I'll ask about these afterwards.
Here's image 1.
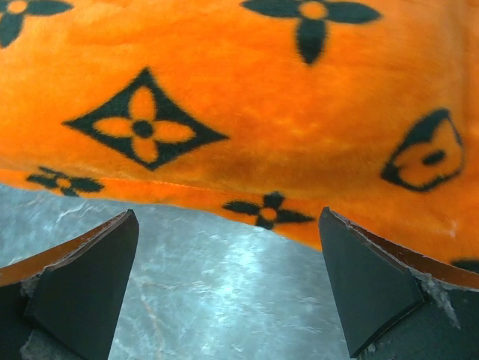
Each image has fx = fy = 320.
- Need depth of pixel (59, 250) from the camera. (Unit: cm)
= 9.6
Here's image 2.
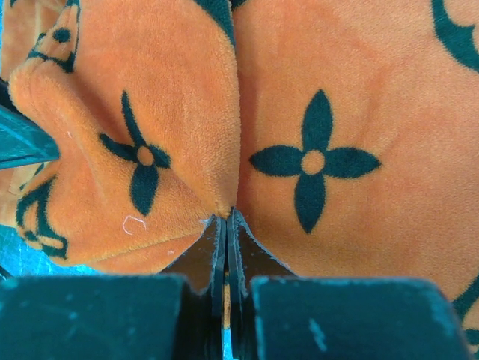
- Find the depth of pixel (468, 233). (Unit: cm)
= 14.7
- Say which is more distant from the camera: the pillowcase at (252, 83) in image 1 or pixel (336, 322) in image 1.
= pixel (336, 322) in image 1
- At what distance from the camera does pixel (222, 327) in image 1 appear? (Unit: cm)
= 24.2
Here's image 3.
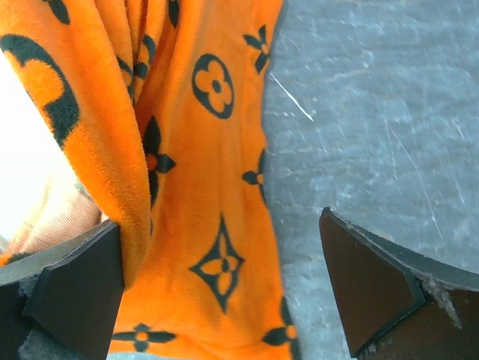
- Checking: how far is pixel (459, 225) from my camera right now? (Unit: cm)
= 30.8
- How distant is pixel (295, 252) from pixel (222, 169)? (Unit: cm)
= 10.9
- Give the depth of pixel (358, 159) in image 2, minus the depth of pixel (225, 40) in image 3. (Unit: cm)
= -13.3
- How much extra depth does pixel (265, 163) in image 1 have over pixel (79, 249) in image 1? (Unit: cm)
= 6.8
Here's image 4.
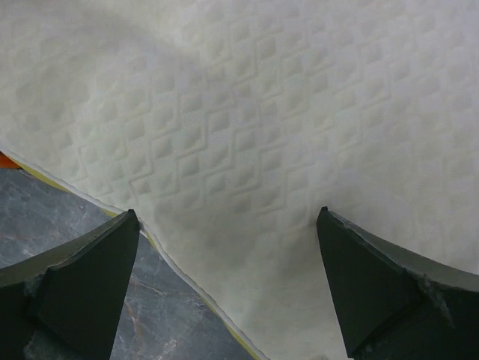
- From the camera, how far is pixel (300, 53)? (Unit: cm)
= 16.5
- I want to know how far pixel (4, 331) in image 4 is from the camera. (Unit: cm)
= 6.0
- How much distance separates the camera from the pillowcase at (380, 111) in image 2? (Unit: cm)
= 16.0
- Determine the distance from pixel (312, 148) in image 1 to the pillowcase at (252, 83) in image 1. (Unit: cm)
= 4.2
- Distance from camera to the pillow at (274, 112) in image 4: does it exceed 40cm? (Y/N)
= N
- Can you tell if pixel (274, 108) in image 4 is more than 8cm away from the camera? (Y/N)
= Y
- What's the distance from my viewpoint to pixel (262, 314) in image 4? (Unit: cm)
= 16.6
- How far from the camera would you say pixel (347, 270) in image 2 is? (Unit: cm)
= 16.4
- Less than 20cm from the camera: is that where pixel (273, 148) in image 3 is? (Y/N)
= N
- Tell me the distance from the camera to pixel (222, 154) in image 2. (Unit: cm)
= 14.6
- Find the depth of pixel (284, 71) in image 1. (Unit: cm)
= 15.1
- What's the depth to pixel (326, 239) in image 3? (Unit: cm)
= 14.2
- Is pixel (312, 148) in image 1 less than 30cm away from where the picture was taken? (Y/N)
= Y
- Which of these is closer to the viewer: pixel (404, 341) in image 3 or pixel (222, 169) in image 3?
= pixel (404, 341) in image 3
